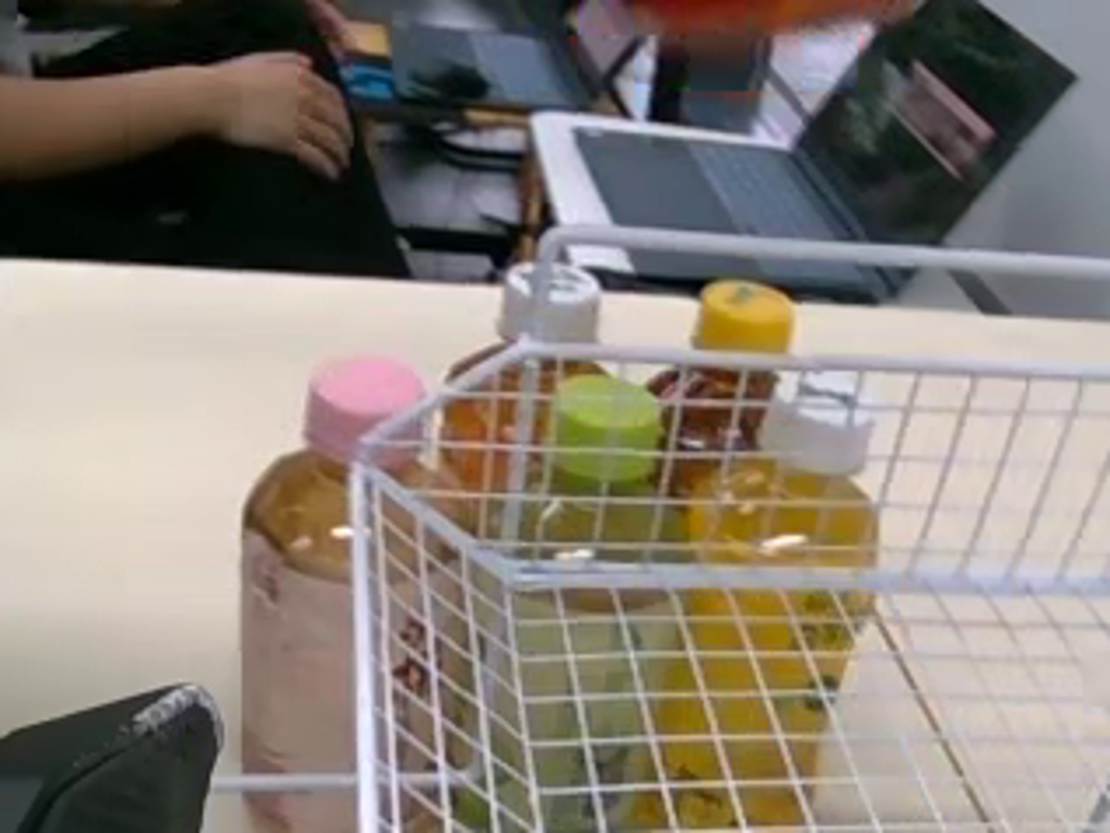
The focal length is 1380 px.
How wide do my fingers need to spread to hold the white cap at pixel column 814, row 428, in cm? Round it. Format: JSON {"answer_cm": 3}
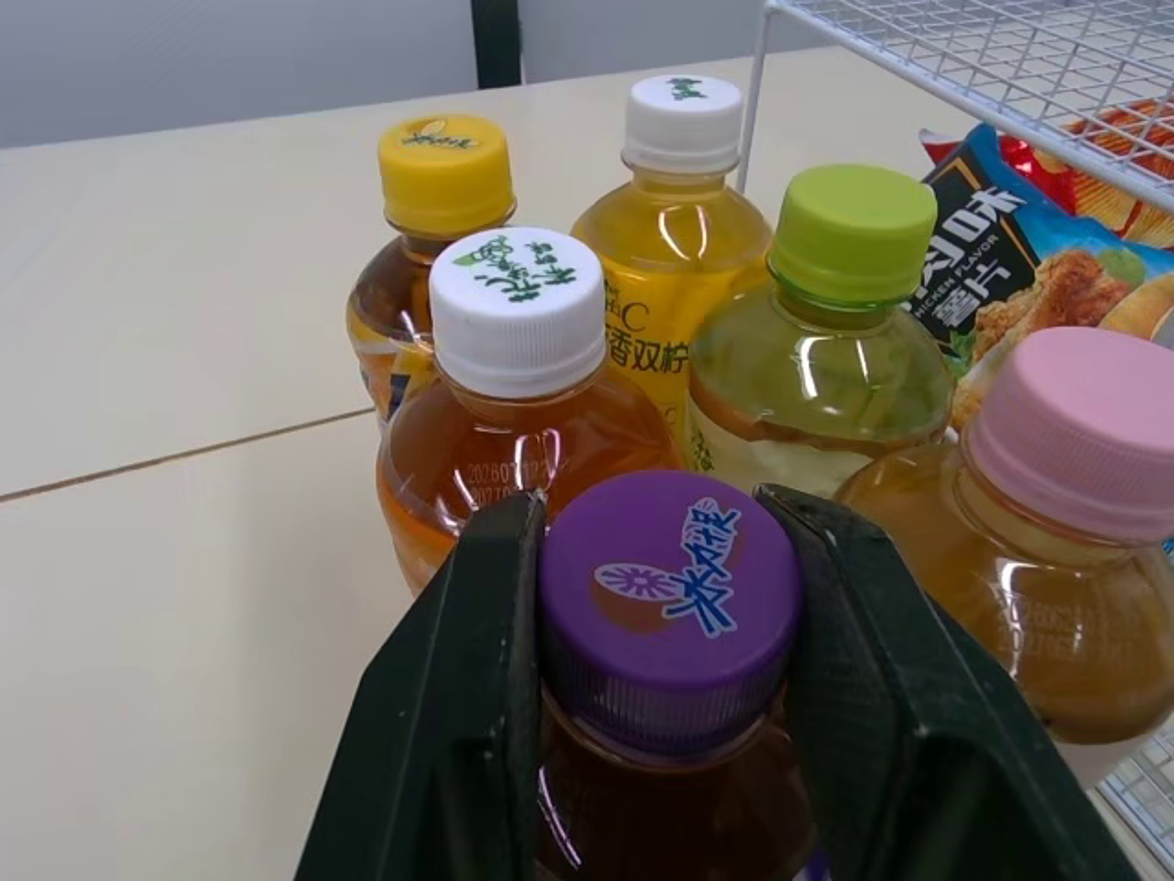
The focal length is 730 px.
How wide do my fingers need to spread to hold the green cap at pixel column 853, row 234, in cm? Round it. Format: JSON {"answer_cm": 3}
